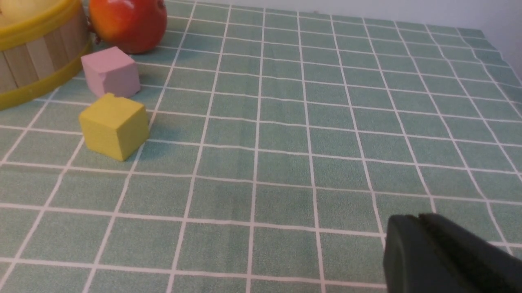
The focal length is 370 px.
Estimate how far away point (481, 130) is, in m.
0.380
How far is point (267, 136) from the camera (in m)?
0.339
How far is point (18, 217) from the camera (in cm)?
25.1
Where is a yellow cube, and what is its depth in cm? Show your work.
Pixel: (113, 119)
Endpoints: (81, 113), (147, 138)
Apparent size = √((147 - 81)² + (138 - 113)²) = 71 px
Physical size ≈ 5.4 cm
Distance = focal length · physical size / apparent size = 370 · 5.4 / 71 = 28.1 cm
